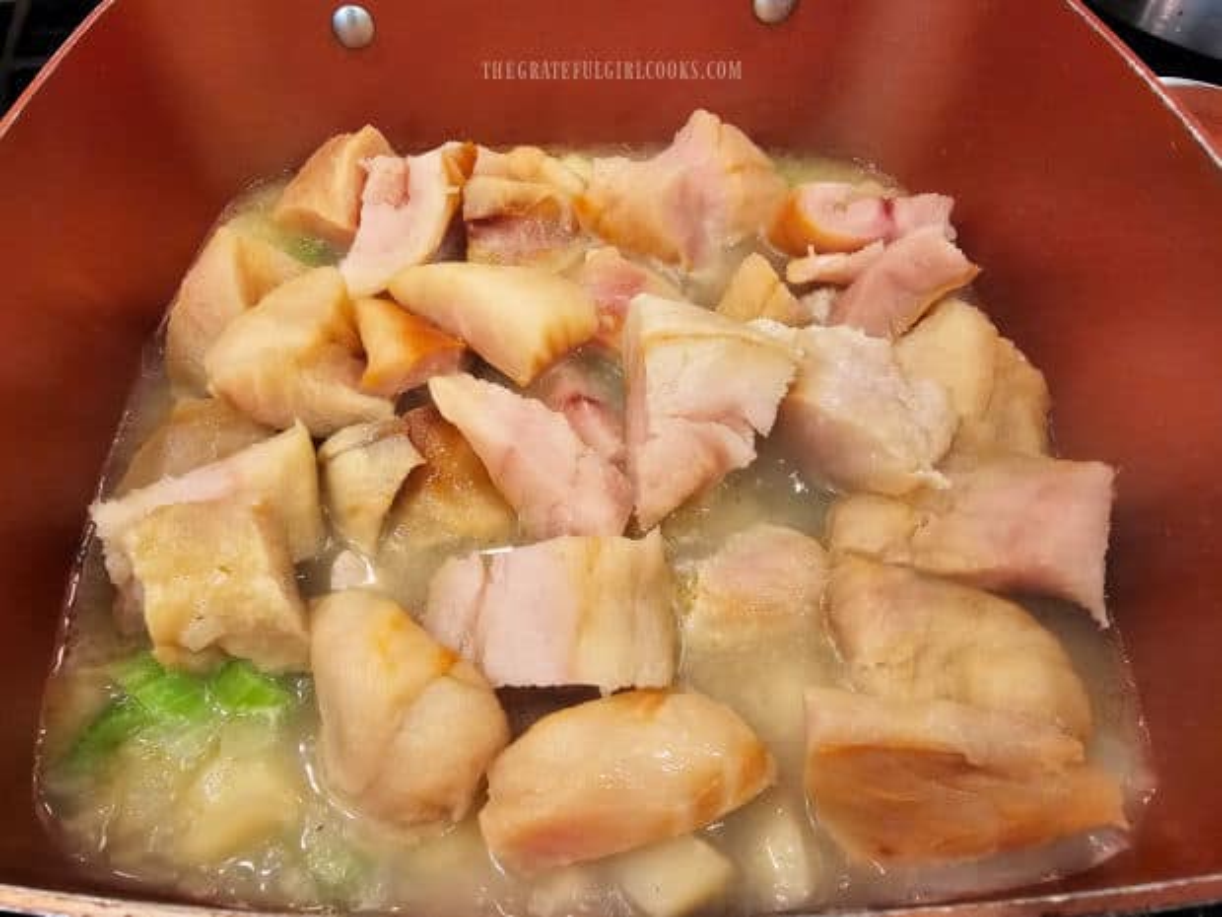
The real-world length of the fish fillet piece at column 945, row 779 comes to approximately 6 centimetres.
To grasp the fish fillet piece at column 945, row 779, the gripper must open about 3 centimetres.
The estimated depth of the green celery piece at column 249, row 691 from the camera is 32 centimetres.
